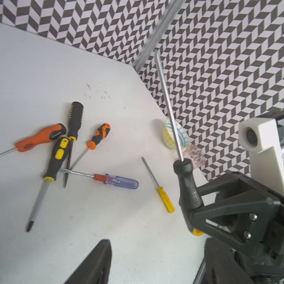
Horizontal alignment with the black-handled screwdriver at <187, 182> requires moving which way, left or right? right
